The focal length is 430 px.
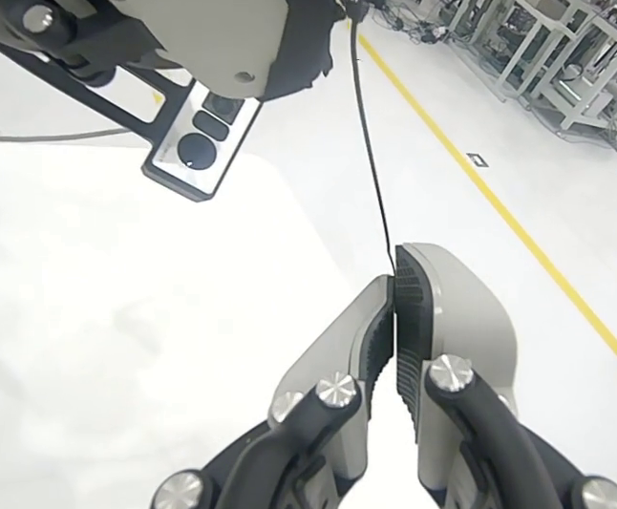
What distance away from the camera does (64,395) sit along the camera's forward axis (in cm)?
36.5

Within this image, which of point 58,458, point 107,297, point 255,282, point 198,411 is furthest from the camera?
point 255,282

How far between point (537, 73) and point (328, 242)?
3.055m

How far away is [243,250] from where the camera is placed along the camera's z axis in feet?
1.705

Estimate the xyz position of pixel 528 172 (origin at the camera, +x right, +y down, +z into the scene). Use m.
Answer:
(1.473, -0.545, 2.610)

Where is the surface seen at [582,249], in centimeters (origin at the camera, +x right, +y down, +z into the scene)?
(159.0, -2.8, 219.5)

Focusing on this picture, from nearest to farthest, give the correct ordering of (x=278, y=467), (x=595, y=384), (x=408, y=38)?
1. (x=278, y=467)
2. (x=595, y=384)
3. (x=408, y=38)

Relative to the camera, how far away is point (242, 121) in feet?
0.781

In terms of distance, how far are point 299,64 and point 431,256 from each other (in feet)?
0.239

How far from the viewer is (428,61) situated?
10.683ft

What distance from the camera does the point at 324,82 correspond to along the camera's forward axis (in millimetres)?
2421

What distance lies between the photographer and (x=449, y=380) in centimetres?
7.8

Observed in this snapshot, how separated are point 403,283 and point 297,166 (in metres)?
1.770

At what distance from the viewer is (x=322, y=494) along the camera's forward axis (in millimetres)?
79

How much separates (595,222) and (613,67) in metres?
1.461

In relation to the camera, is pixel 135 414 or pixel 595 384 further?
pixel 595 384

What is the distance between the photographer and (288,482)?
7.2 centimetres

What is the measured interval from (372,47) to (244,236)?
2916mm

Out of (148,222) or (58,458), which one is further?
(148,222)

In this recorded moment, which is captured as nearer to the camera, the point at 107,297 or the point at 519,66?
the point at 107,297

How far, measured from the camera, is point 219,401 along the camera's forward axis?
15.48 inches

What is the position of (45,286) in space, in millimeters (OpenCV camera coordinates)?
(-219, 29, 422)

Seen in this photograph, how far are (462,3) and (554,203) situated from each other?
222.2cm
